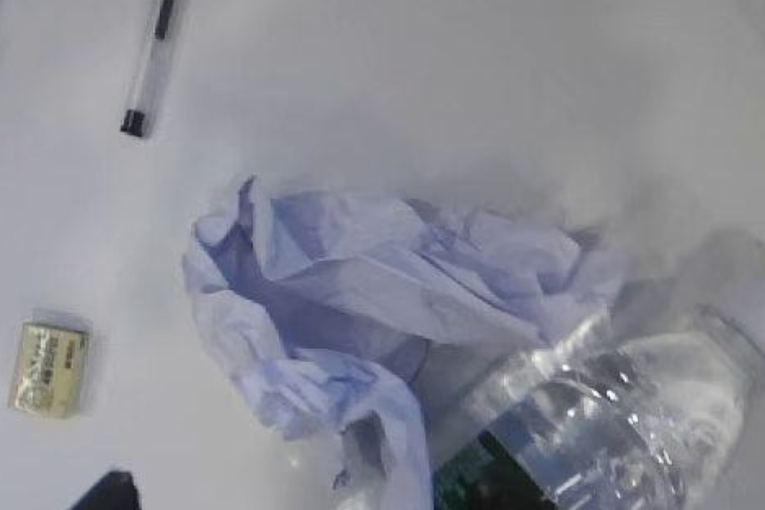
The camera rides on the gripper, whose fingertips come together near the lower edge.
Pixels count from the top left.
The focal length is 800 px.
Is the gripper going to be short of the bottle at (625, 435) even after moving 20 centimetres in the direction it points? (yes/no)

no

Is the gripper going to be short of the paper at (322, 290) even after moving 6 centimetres in the direction it points? (yes/no)

yes

Please check if the fingers are aligned to the bottle at (625, 435) within 5 centimetres. (yes/no)

no

Is the paper rightward of where the gripper currently is? (yes/no)

yes

